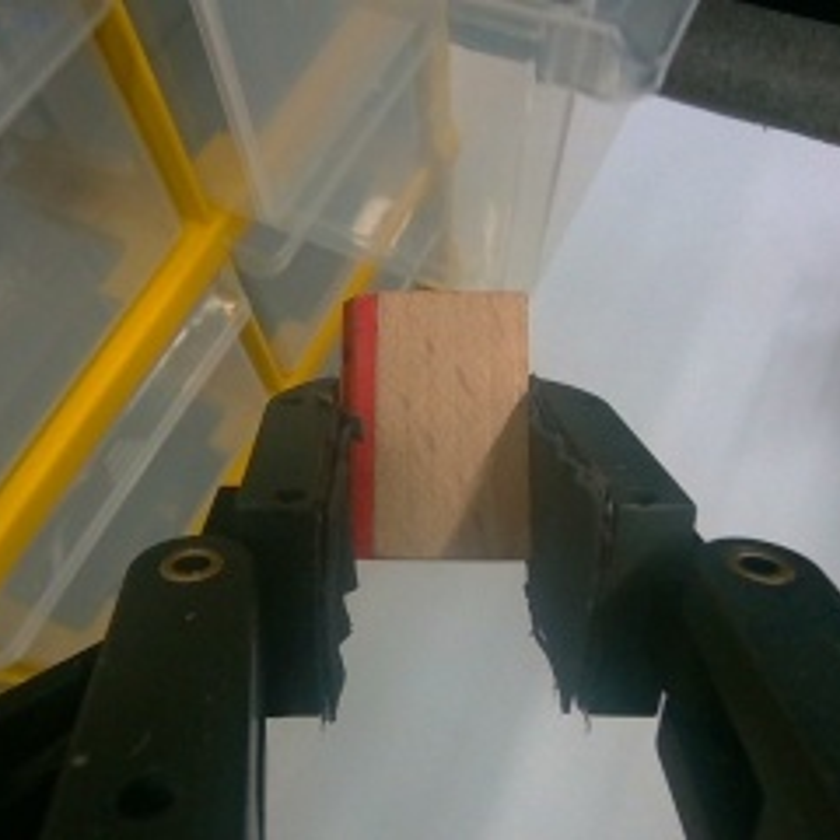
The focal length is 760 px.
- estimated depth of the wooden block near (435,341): 8.8 cm.
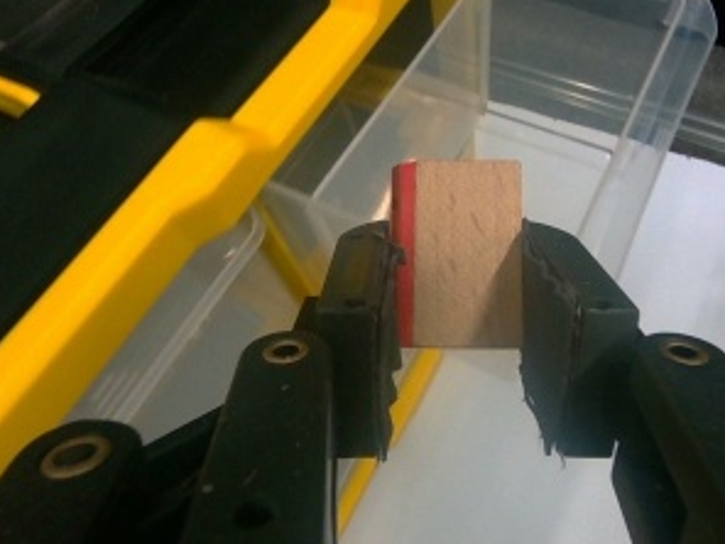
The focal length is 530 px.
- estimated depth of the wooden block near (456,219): 9.0 cm.
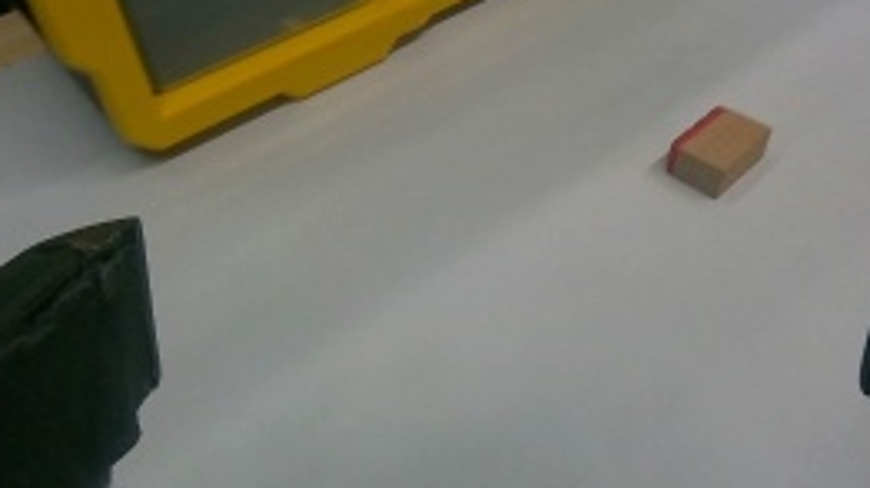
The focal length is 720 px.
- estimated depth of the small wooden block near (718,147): 27.7 cm.
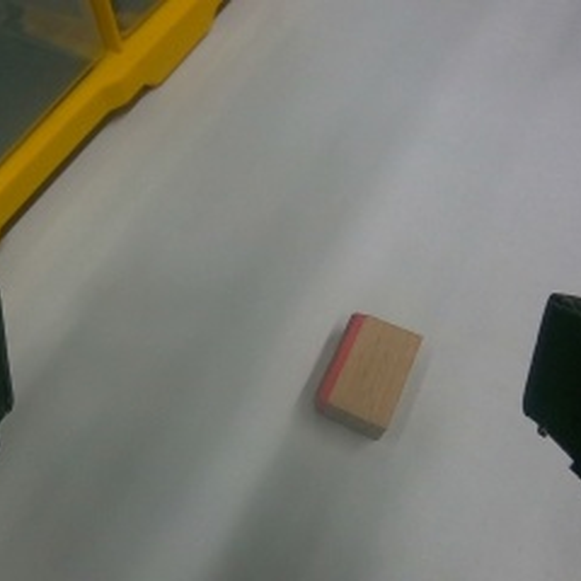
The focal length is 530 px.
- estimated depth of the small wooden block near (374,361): 17.3 cm.
